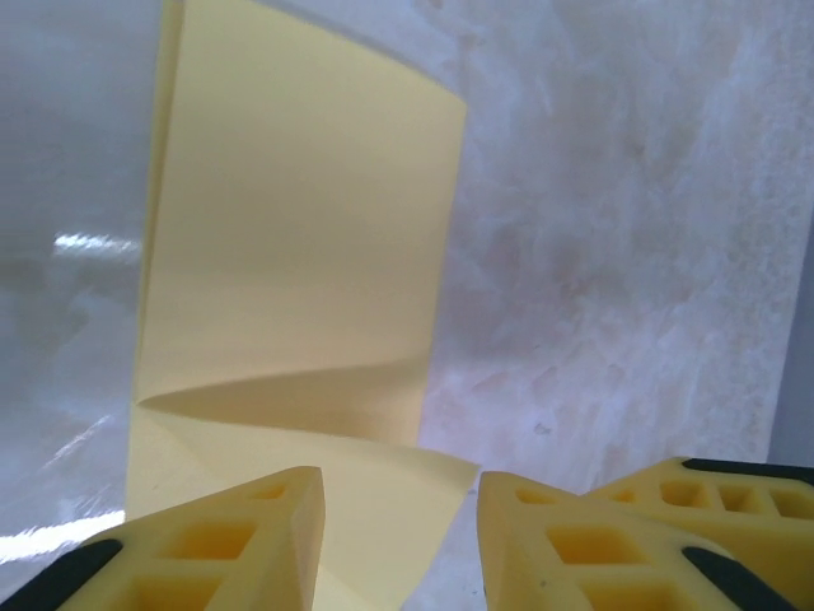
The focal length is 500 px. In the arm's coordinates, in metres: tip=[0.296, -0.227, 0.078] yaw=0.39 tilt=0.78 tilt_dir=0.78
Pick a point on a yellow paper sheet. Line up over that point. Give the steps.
Yellow paper sheet: at (303, 168)
Spot straight below the gripper: (248, 400)
Gap right in the picture: about 0.020 m
Gap up in the picture: about 0.063 m
Picture right, in the arm's axes = (cos(yaw), sin(yaw)) = (cos(0.39), sin(0.39)) = (0.925, 0.380)
Picture up, in the arm's axes = (-sin(yaw), cos(yaw)) = (-0.380, 0.925)
Move = gap right * picture right + gap up * picture up = 0.020 * (0.925, 0.380) + 0.063 * (-0.380, 0.925) = (-0.005, 0.066) m
Target = tip + move = (0.296, -0.227) + (-0.005, 0.066) = (0.291, -0.161) m
Length of the move = sqrt((-0.005)^2 + 0.066^2) = 0.066 m
Lined up before the move (within 0.02 m)? 0.066 >= 0.02, so no
